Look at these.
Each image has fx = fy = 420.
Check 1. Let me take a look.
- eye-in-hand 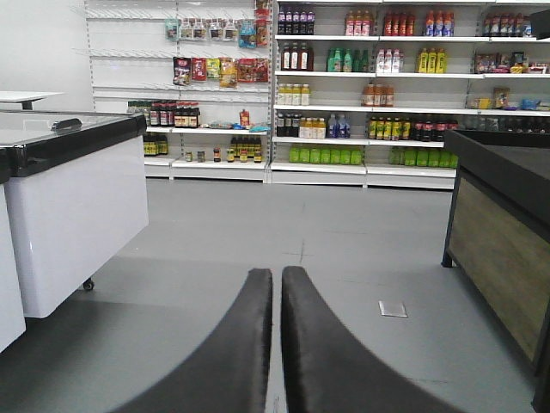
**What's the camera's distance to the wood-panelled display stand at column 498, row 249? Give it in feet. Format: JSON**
{"value_ft": 5.5}

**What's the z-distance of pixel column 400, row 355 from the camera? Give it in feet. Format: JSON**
{"value_ft": 5.3}

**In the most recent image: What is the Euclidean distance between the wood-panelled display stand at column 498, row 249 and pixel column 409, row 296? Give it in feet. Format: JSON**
{"value_ft": 1.7}

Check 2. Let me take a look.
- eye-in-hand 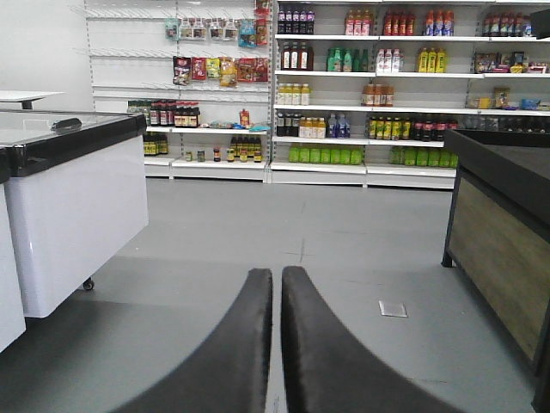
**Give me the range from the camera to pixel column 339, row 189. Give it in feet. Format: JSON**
{"value_ft": 12.5}

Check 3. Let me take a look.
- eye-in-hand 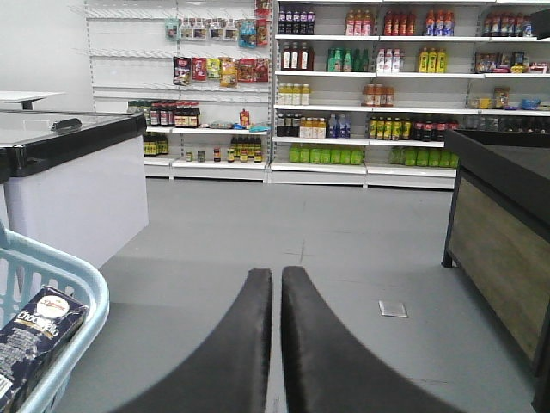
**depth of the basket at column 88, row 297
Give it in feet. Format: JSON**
{"value_ft": 1.2}

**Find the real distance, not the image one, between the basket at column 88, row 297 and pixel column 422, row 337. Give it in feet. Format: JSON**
{"value_ft": 5.4}

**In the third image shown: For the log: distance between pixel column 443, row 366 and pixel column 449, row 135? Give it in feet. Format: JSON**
{"value_ft": 3.6}

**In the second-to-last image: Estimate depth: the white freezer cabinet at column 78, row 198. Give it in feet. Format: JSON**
{"value_ft": 4.5}

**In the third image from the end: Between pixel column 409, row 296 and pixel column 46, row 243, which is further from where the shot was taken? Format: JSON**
{"value": "pixel column 409, row 296"}

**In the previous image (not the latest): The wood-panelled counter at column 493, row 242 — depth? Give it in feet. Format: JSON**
{"value_ft": 5.6}

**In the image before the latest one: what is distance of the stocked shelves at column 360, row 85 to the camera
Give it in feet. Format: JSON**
{"value_ft": 13.1}

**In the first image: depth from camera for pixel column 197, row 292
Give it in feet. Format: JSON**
{"value_ft": 6.6}

